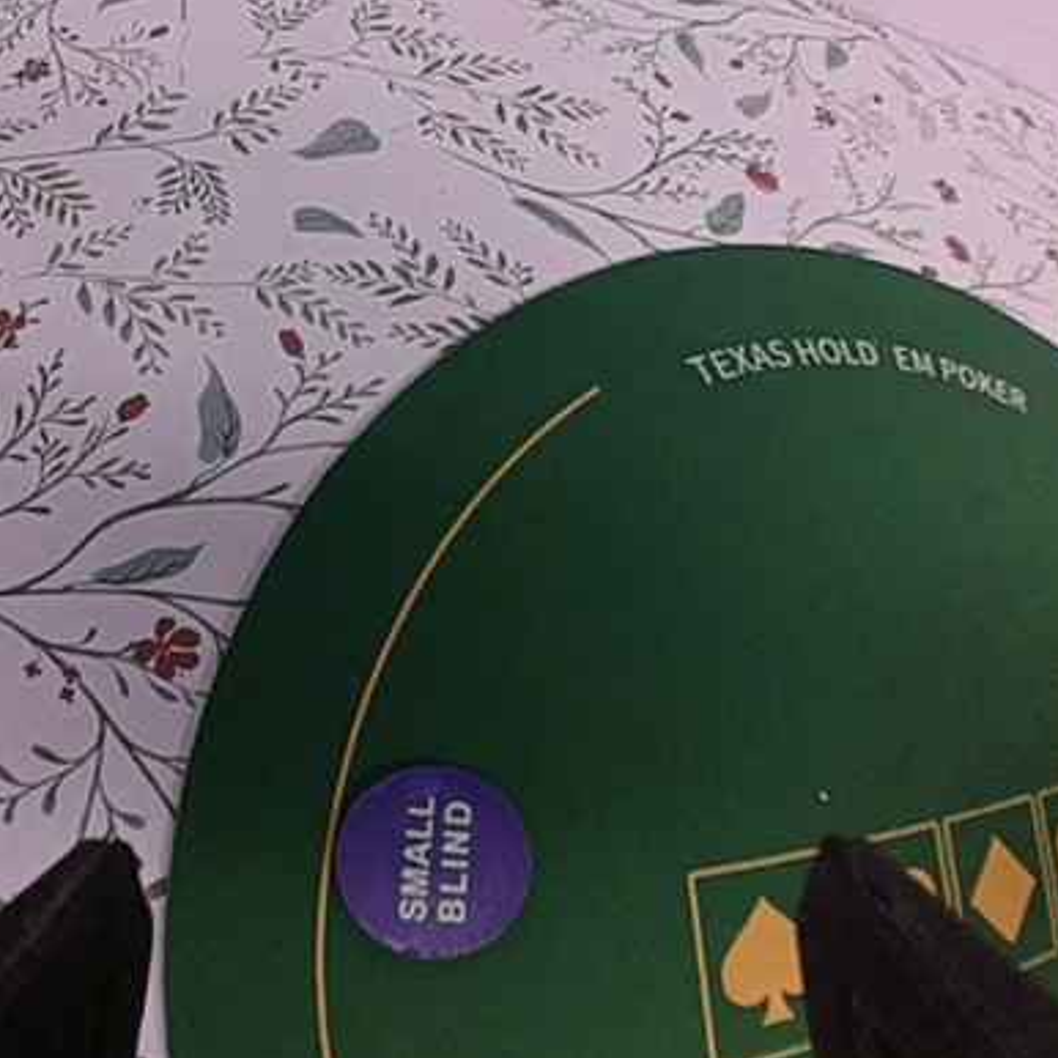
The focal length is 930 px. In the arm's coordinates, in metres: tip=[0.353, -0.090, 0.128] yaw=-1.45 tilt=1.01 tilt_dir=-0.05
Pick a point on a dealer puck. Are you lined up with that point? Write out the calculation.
Dealer puck: pixel (434, 859)
Going straight down, the gripper lands at: (337, 909)
Gap right in the image ≈ 0.022 m
Gap up in the image ≈ 0.012 m
Image right, in the arm's axes = (cos(yaw), sin(yaw)) = (cos(-1.45), sin(-1.45)) = (0.121, -0.993)
Image up, in the arm's axes = (-sin(yaw), cos(yaw)) = (0.993, 0.121)
Move = gap right * image right + gap up * image up = 0.022 * (0.121, -0.993) + 0.012 * (0.993, 0.121) = (0.015, -0.020) m
Target = tip + move = (0.353, -0.090) + (0.015, -0.020) = (0.368, -0.110) m
Length of the move = sqrt(0.015^2 + (-0.020)^2) = 0.025 m
Lined up (within 0.02 m)? 0.025 >= 0.02, so no
